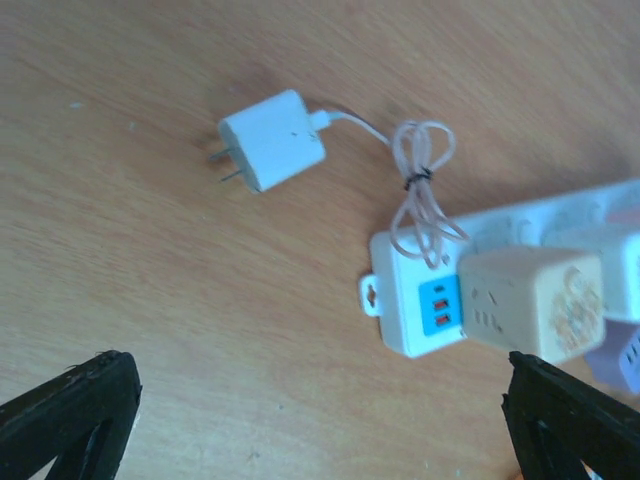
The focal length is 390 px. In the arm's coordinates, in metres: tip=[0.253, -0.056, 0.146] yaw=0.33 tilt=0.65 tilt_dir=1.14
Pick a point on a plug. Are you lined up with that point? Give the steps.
Plug: at (272, 140)
Where the gripper would land if lowered straight down: (207, 297)
Gap right in the picture ≈ 0.027 m
Gap up in the picture ≈ 0.084 m
Picture right, in the arm's axes = (cos(yaw), sin(yaw)) = (cos(0.33), sin(0.33)) = (0.946, 0.324)
Picture up, in the arm's axes = (-sin(yaw), cos(yaw)) = (-0.324, 0.946)
Move = gap right * picture right + gap up * picture up = 0.027 * (0.946, 0.324) + 0.084 * (-0.324, 0.946) = (-0.002, 0.088) m
New position = tip + move = (0.253, -0.056) + (-0.002, 0.088) = (0.251, 0.032) m
Length of the move = sqrt((-0.002)^2 + 0.088^2) = 0.088 m
Lined up (within 0.02 m)? 0.088 >= 0.02, so no
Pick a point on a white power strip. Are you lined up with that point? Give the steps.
White power strip: at (398, 294)
Where the gripper would land if lowered straight down: (207, 297)
Gap right in the picture ≈ 0.108 m
Gap up in the picture ≈ -0.001 m
Picture right, in the arm's axes = (cos(yaw), sin(yaw)) = (cos(0.33), sin(0.33)) = (0.946, 0.324)
Picture up, in the arm's axes = (-sin(yaw), cos(yaw)) = (-0.324, 0.946)
Move = gap right * picture right + gap up * picture up = 0.108 * (0.946, 0.324) + (-0.001) * (-0.324, 0.946) = (0.102, 0.034) m
New position = tip + move = (0.253, -0.056) + (0.102, 0.034) = (0.355, -0.022) m
Length of the move = sqrt(0.102^2 + 0.034^2) = 0.108 m
Lined up (within 0.02 m)? 0.108 >= 0.02, so no
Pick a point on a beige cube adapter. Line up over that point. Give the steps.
Beige cube adapter: at (532, 299)
Where the gripper would land if lowered straight down: (207, 297)
Gap right in the picture ≈ 0.148 m
Gap up in the picture ≈ 0.002 m
Picture right, in the arm's axes = (cos(yaw), sin(yaw)) = (cos(0.33), sin(0.33)) = (0.946, 0.324)
Picture up, in the arm's axes = (-sin(yaw), cos(yaw)) = (-0.324, 0.946)
Move = gap right * picture right + gap up * picture up = 0.148 * (0.946, 0.324) + 0.002 * (-0.324, 0.946) = (0.139, 0.050) m
New position = tip + move = (0.253, -0.056) + (0.139, 0.050) = (0.392, -0.006) m
Length of the move = sqrt(0.139^2 + 0.050^2) = 0.148 m
Lined up before moving (within 0.02 m)? 0.148 >= 0.02, so no
